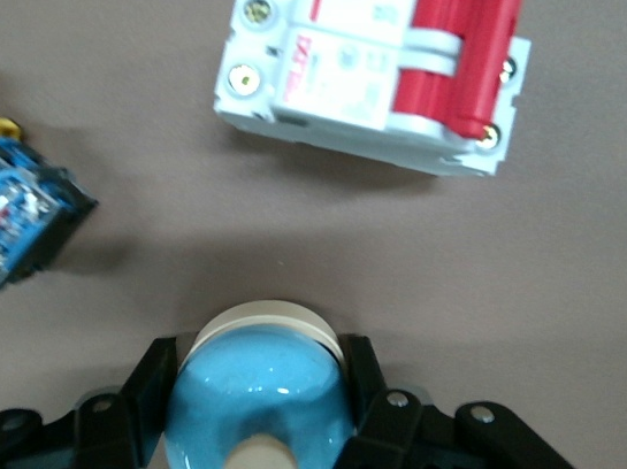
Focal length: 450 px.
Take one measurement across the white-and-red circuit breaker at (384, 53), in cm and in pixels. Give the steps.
True span: about 7.6 cm
Edges: (231, 20), (521, 84)
Apparent span = sqrt((521 - 231)^2 + (84 - 20)^2) = 297 px
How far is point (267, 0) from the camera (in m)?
0.112
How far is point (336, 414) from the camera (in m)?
0.127
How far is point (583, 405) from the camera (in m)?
0.157
